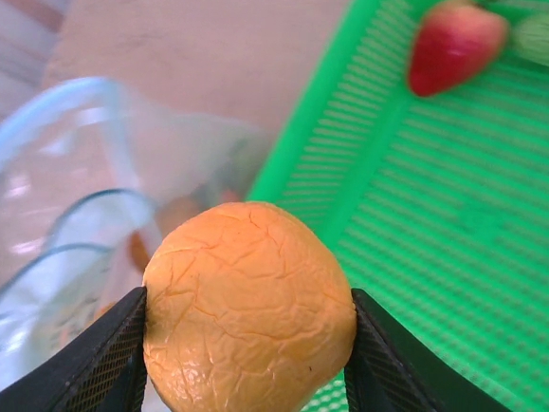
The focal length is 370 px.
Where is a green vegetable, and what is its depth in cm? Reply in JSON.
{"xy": [531, 34], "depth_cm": 25.5}
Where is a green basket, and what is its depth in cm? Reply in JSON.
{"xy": [423, 191], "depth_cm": 29.9}
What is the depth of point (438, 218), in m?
0.29
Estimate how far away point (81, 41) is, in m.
0.58
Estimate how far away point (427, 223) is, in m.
0.29
